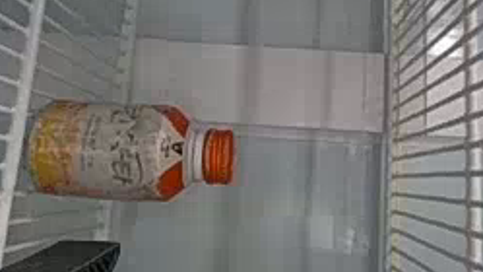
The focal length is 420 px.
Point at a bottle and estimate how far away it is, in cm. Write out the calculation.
Location: (127, 152)
Opposite edges: (128, 201), (131, 105)
Apparent size = √((131 - 128)² + (201 - 105)²) = 96 px
True size ≈ 6.2 cm
Distance from the camera = focal length × true size / apparent size = 420 × 6.2 / 96 = 27.1 cm
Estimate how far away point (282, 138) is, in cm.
43.3
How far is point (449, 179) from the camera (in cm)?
43.9
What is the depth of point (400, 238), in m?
0.428
